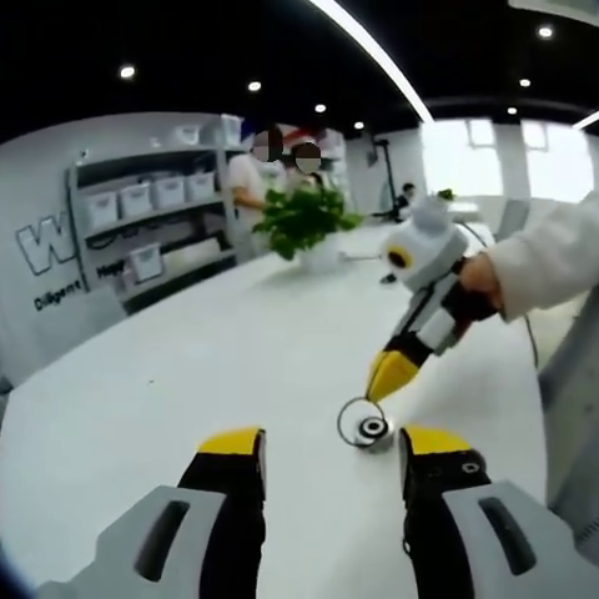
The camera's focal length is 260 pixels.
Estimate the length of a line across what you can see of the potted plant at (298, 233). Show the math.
Real size ≈ 27.0 cm
Opposite edges: (284, 259), (324, 188)
Size in pixels = sqrt((324 - 284)^2 + (259 - 188)^2) = 81 px
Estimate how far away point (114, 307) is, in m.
0.861
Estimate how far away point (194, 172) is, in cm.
231.5
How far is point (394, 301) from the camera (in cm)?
57.5
